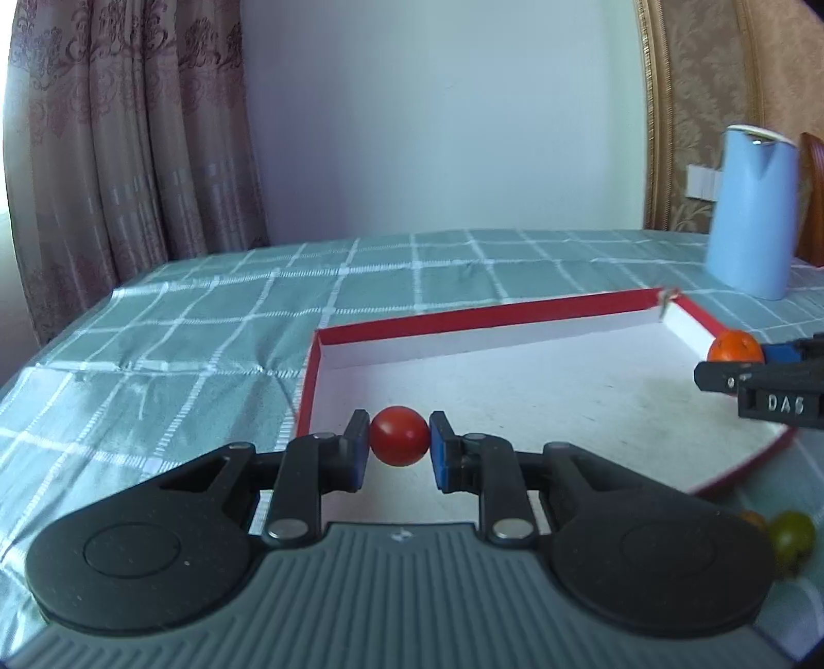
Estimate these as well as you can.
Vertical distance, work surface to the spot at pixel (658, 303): 2.3 centimeters
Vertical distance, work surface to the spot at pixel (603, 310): 2.3 centimeters
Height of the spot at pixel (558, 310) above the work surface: 2.6 centimeters
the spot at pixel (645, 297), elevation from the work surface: 3.0 centimeters
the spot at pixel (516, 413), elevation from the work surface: 0.0 centimeters
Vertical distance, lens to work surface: 16.4 centimeters
